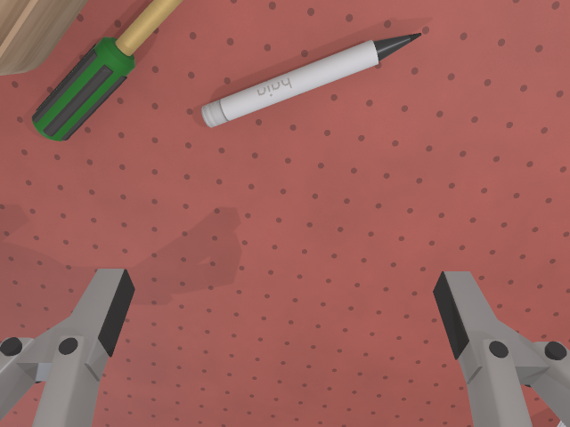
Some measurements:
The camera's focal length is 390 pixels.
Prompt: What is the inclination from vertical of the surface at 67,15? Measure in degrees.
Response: 0

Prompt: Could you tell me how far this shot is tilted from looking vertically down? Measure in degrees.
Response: 24

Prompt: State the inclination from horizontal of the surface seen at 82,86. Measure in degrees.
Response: 8

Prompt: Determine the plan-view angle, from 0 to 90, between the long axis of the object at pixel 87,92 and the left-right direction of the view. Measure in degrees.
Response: 40

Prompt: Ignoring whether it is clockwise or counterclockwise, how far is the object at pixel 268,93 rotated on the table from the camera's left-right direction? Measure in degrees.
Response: 21

